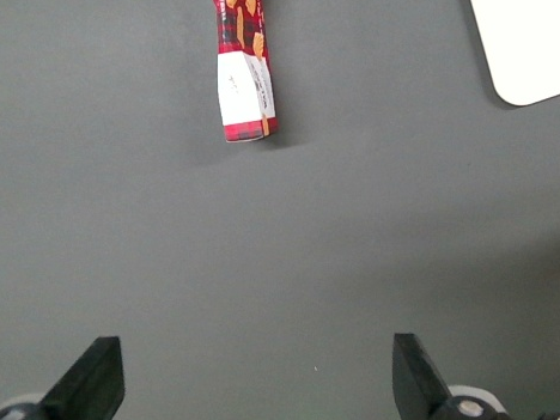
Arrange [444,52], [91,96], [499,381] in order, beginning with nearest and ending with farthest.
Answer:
[444,52]
[91,96]
[499,381]

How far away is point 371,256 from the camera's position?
0.61m

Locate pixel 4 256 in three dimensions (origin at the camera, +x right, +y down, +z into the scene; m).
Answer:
(-0.389, 0.065, 0.661)

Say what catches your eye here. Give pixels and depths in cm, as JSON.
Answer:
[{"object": "box", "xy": [238, 34], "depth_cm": 48.3}]

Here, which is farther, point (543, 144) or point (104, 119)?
point (104, 119)

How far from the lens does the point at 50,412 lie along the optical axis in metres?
0.11

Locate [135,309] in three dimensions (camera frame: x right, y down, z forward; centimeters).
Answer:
(-20.2, 13.9, 66.1)

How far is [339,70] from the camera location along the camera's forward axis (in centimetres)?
55.9

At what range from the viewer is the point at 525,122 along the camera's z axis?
55.2 centimetres

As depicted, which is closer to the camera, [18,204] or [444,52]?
[444,52]

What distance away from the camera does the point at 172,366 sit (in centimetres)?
67.6

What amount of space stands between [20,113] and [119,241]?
21.1 centimetres

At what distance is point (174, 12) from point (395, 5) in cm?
26.9

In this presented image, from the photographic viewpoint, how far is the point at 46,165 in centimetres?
62.3

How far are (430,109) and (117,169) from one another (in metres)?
0.41

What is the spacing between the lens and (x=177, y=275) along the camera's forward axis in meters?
0.64

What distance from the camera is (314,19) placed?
21.60 inches

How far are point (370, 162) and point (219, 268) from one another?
246 millimetres
